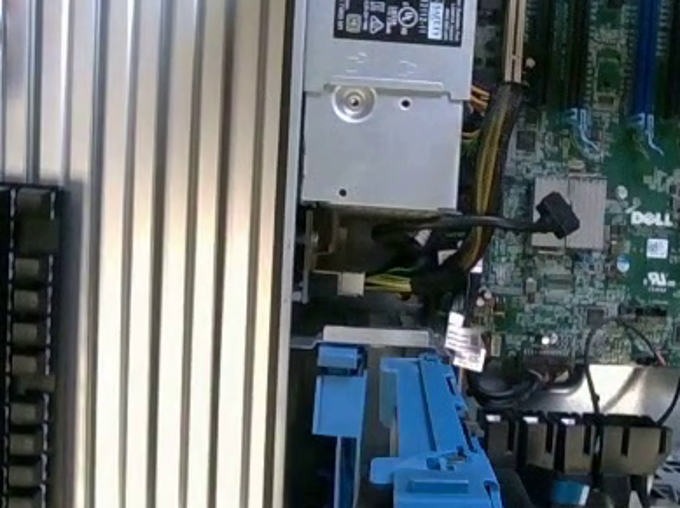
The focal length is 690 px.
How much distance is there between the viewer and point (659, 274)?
16.64 inches

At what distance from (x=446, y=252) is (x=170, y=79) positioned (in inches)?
8.37

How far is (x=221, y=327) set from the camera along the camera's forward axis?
45.3 cm

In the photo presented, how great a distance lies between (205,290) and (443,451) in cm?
32.9

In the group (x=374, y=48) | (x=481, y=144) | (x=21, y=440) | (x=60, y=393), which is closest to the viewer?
(x=374, y=48)

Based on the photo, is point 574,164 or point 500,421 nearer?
point 500,421

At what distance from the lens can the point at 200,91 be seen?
45.2 cm

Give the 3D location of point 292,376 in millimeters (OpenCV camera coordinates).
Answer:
(-20, 54, 303)

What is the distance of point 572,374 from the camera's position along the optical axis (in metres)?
0.433

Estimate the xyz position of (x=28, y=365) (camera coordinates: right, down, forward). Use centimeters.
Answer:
(-18.6, 6.8, 42.0)

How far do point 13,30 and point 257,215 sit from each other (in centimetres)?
19.2

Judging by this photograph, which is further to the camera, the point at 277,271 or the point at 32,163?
the point at 32,163

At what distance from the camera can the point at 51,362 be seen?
1.428 ft

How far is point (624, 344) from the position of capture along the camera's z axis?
0.424m

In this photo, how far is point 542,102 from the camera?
415mm

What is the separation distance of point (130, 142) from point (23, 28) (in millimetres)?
96

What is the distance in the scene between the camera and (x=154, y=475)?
1.504 ft
